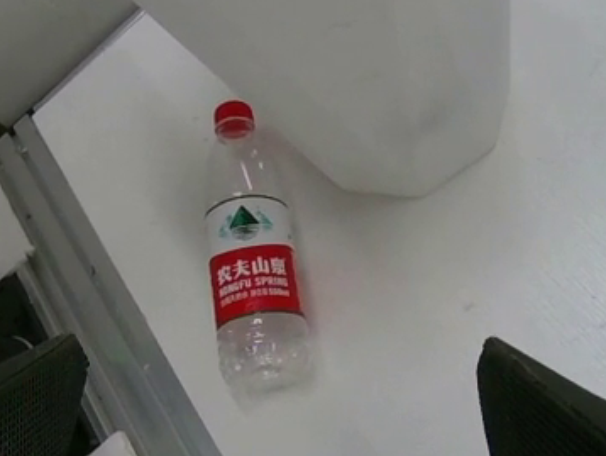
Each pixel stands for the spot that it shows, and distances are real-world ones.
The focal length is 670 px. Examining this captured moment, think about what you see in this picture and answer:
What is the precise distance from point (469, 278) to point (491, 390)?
0.32 meters

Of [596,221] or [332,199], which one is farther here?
[332,199]

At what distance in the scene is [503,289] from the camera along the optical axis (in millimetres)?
440

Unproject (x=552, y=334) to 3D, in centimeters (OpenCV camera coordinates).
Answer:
(15.9, 6.8, 41.6)

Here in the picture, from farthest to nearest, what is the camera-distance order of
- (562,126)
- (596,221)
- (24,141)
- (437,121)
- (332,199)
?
(24,141)
(332,199)
(562,126)
(596,221)
(437,121)

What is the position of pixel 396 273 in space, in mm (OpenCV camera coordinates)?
(67, 33, 473)

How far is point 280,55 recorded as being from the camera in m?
0.31

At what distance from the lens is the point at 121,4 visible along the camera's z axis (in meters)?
0.76

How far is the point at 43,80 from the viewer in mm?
773

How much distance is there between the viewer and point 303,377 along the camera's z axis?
468mm

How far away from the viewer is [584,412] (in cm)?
9.7

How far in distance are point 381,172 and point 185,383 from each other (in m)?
0.22

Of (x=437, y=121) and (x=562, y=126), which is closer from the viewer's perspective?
(x=437, y=121)

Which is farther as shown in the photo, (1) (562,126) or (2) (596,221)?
(1) (562,126)

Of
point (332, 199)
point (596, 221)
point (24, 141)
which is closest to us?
point (596, 221)

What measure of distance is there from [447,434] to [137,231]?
31.6 centimetres

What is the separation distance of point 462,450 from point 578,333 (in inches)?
4.06

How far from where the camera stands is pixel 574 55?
19.22 inches

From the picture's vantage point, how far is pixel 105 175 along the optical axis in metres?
0.62

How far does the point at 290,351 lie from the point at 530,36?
29.7cm

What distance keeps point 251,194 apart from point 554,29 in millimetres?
257

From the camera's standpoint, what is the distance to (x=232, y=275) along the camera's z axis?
45.1cm

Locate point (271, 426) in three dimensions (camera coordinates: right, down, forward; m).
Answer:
(-0.022, 0.141, 0.463)
